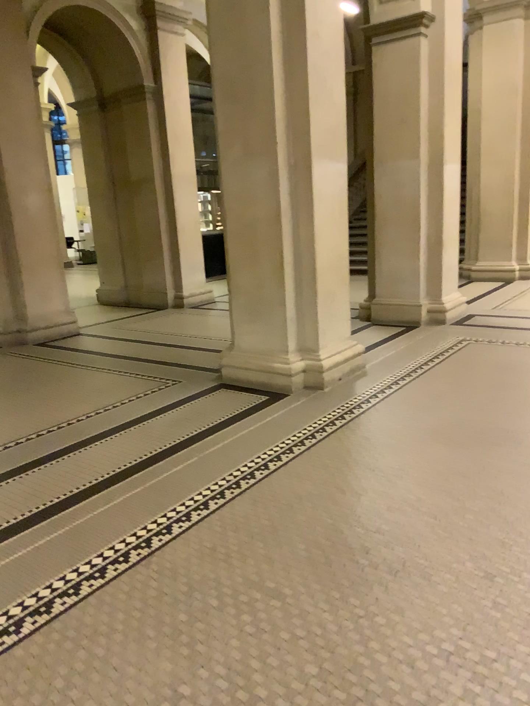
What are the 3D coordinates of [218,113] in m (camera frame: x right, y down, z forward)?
(-0.35, -1.77, 4.45)

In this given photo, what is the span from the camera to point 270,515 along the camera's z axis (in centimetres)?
273

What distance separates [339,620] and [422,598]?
1.06 ft

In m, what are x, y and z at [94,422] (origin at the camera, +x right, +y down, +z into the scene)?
(-1.21, 0.54, 4.14)

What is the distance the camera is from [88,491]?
3.09 meters

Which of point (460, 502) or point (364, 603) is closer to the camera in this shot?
point (364, 603)

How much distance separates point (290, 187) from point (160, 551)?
112 inches

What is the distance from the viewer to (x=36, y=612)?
2160 mm

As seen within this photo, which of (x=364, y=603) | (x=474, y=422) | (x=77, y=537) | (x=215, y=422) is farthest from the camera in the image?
(x=215, y=422)

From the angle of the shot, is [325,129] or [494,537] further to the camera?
[325,129]

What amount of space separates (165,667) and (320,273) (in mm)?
3206

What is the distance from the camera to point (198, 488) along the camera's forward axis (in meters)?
3.06

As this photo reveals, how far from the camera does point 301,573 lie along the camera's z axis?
7.48 ft

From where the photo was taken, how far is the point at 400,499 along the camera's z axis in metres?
2.80

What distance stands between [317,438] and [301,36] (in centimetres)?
282

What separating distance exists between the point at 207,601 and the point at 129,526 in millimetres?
697

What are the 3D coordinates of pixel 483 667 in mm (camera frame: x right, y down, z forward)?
(666, 980, 1777)

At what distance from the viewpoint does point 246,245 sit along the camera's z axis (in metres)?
4.60

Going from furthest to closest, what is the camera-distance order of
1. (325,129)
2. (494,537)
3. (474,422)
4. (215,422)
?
(325,129), (215,422), (474,422), (494,537)

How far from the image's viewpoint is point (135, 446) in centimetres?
365

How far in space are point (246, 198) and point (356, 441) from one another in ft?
6.81

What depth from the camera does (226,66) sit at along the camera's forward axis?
4.32 meters

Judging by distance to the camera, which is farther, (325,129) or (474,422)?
(325,129)
